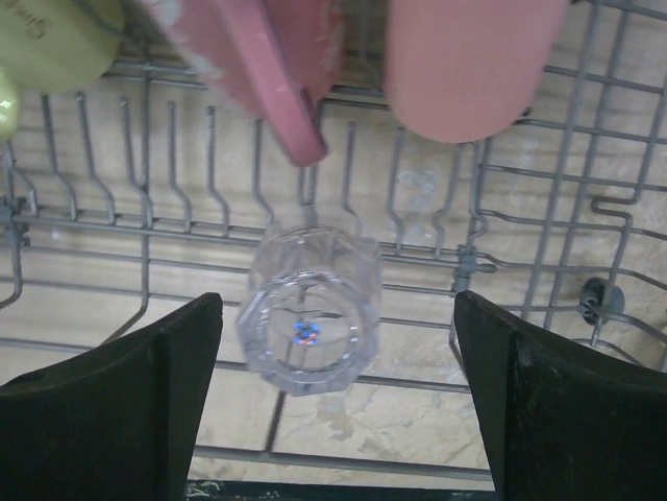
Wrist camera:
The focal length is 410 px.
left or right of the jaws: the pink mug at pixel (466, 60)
right

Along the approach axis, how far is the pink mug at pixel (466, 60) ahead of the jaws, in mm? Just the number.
104

